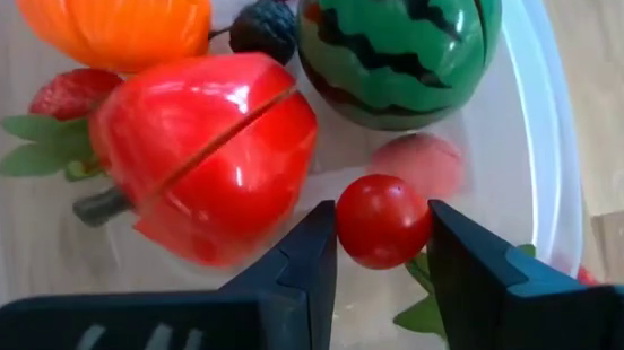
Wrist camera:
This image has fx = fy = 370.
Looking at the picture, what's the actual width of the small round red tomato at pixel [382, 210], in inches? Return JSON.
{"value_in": 1.0}
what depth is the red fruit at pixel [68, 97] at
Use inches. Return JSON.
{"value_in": 4.0}
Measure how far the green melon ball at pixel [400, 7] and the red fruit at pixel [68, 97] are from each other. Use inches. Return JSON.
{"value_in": 3.7}
